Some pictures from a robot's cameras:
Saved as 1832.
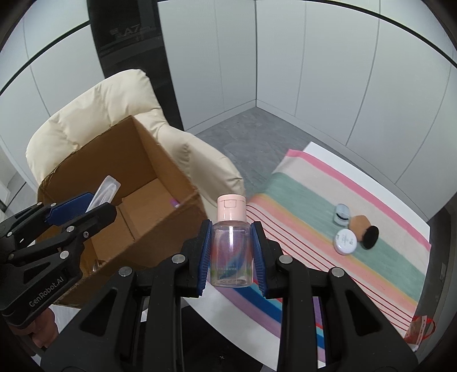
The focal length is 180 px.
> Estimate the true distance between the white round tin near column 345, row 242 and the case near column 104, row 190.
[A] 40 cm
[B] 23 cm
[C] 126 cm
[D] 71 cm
A
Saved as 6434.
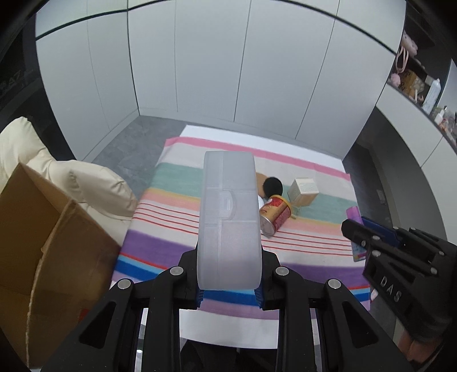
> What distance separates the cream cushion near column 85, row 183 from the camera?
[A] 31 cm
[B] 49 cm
A
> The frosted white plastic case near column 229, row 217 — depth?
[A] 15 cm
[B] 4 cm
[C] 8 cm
C
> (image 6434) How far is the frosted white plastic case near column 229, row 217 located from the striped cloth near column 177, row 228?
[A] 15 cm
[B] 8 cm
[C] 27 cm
C
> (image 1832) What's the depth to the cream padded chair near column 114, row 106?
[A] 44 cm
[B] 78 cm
A
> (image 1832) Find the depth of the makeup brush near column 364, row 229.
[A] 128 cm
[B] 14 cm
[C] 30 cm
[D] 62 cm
C
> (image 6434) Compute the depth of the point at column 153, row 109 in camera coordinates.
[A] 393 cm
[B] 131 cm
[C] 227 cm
B
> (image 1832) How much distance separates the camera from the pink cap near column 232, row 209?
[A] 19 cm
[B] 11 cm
B
